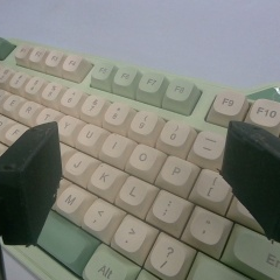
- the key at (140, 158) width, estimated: 1.7 centimetres
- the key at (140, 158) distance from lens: 13.7 centimetres
